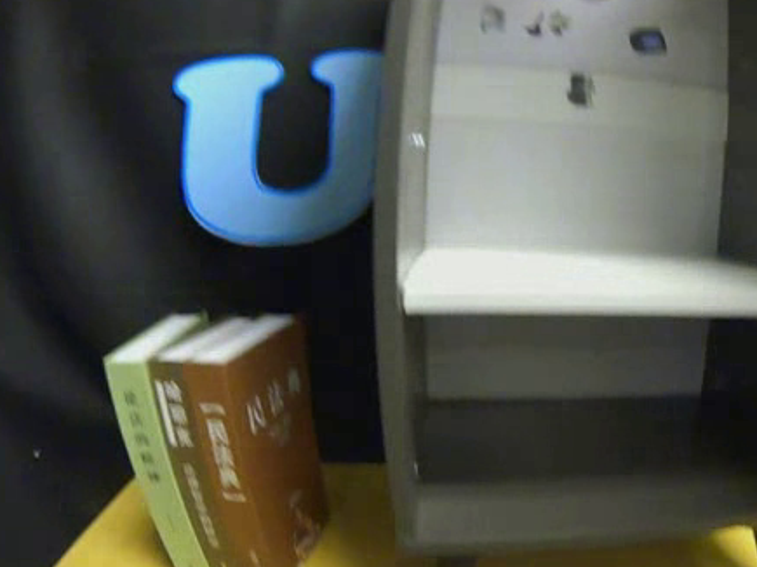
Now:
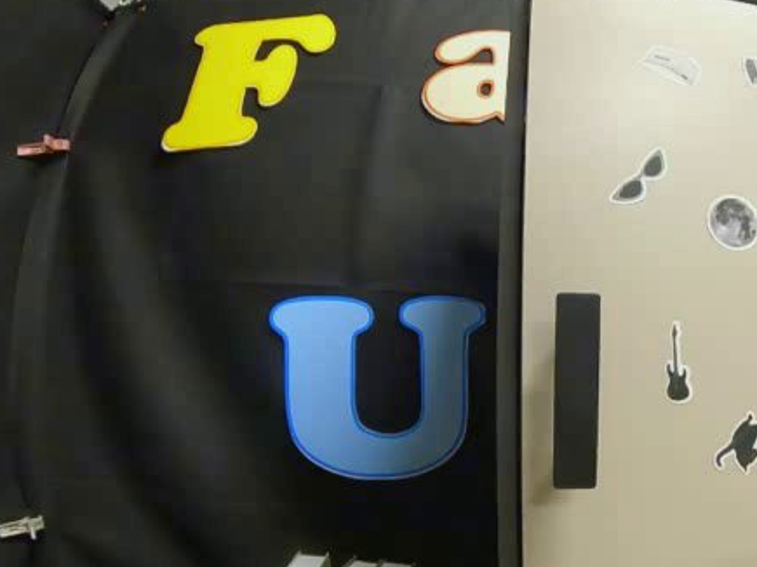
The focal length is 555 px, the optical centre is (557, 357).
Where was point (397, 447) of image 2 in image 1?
[298, 206]
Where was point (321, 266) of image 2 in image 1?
[234, 34]
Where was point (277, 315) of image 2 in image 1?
[183, 80]
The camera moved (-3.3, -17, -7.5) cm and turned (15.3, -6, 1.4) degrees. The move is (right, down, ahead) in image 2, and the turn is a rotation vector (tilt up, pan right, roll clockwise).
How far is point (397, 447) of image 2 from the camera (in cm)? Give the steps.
In image 1: (298, 206)
Lens distortion: too large to triangulate
Depth by eye ≈ 81.7 cm
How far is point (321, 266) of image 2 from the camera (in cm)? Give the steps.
In image 1: (234, 34)
Lens distortion: too large to triangulate
Depth by eye ≈ 79.1 cm
